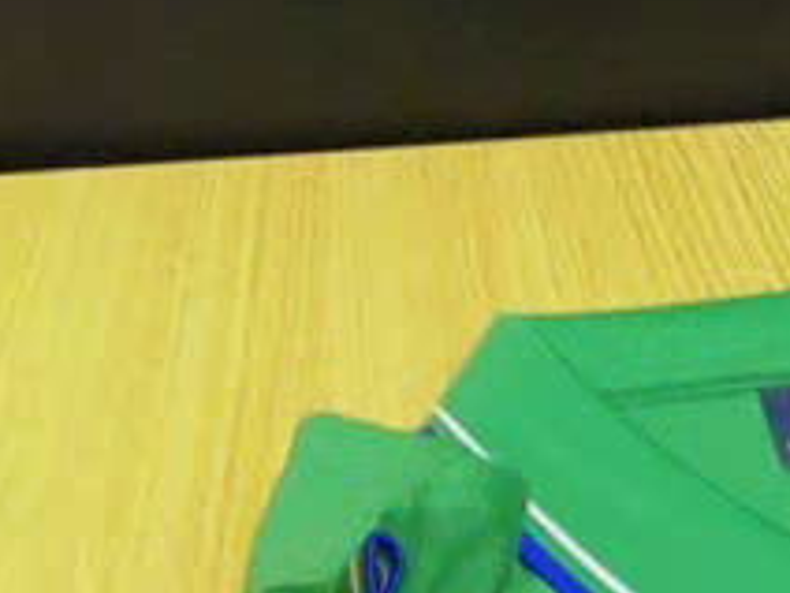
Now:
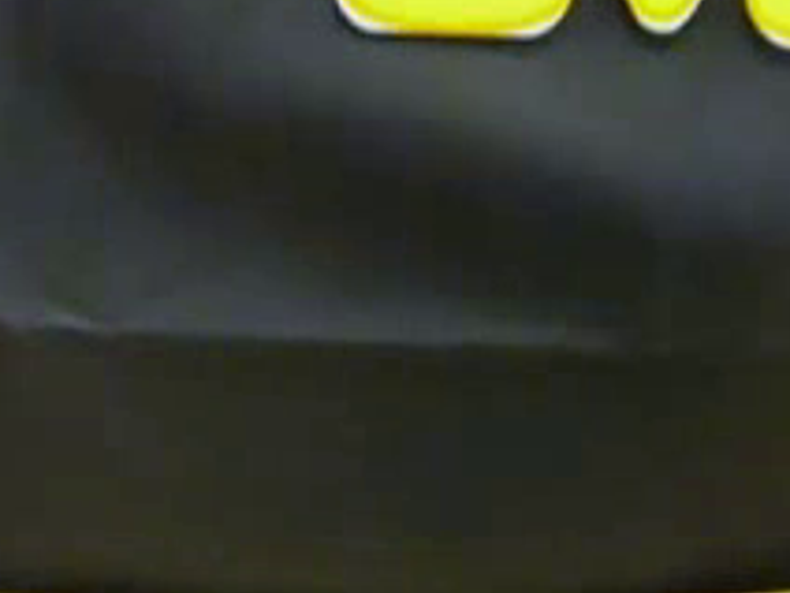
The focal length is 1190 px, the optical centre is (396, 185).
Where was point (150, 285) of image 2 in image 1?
out of view
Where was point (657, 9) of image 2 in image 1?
out of view
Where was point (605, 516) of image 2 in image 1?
out of view
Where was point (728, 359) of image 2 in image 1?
out of view
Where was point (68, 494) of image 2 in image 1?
out of view
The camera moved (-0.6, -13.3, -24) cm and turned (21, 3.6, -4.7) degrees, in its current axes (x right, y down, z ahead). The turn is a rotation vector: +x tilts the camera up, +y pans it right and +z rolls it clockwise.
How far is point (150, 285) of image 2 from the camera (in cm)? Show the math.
Match in image 1: out of view, so can't triangulate
Estimated depth ≈ 54.4 cm
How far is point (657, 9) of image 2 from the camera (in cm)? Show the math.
Match in image 1: out of view, so can't triangulate
Estimated depth ≈ 54.2 cm
